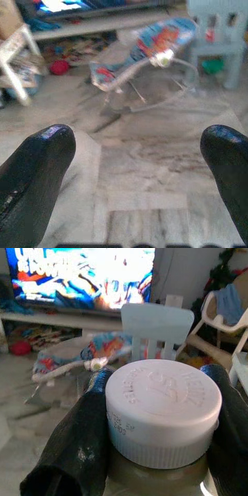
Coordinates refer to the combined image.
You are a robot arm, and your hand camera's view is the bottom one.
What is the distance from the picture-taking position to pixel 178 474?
0.064 metres

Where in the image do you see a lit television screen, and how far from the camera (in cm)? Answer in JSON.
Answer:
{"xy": [81, 273], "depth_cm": 151.7}

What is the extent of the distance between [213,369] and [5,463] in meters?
1.062

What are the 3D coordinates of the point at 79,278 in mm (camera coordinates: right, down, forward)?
(-322, -682, 1536)

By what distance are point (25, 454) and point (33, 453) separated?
0.118ft

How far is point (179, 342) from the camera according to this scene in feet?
3.271

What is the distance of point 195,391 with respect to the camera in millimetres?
64

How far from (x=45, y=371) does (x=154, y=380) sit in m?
1.174

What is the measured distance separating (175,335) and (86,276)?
2.973 ft

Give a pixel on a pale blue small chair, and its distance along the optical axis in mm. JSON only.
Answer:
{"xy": [157, 331], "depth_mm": 997}

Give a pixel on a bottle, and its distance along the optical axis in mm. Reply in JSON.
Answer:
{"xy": [162, 408], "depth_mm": 59}

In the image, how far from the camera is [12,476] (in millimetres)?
877

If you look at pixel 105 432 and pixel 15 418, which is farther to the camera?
pixel 15 418

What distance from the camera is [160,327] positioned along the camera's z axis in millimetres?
984

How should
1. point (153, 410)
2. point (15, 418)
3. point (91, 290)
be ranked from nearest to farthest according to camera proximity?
point (153, 410) → point (15, 418) → point (91, 290)

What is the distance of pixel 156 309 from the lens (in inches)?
37.60

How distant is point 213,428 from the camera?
61mm

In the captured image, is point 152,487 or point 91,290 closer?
point 152,487

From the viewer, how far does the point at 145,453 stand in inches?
2.38

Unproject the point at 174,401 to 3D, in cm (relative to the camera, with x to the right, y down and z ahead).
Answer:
(1.5, 0.9, 6.1)
